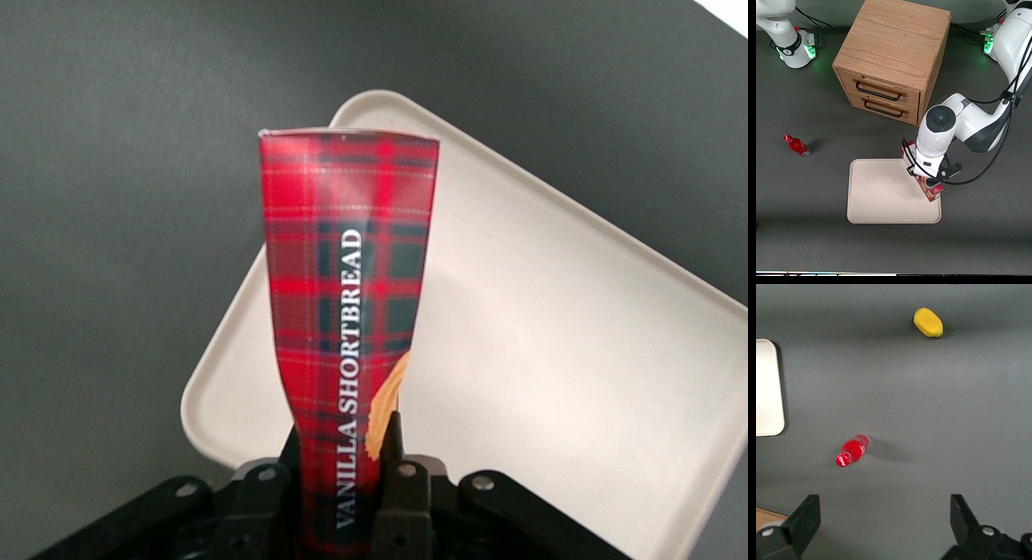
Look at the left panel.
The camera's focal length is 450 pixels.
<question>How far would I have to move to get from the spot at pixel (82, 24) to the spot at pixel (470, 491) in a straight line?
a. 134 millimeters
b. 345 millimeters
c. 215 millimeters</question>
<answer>b.</answer>
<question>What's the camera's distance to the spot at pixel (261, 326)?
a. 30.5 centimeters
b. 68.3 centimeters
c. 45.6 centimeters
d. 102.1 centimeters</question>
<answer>a.</answer>
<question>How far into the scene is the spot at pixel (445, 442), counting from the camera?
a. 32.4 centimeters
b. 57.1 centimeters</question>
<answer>a.</answer>
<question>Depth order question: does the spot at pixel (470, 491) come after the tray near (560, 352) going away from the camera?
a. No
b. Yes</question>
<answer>a.</answer>
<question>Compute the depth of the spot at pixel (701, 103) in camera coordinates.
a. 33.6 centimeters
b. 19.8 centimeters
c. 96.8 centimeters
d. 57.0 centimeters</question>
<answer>a.</answer>
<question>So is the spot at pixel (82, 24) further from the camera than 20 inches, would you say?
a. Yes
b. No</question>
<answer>b.</answer>
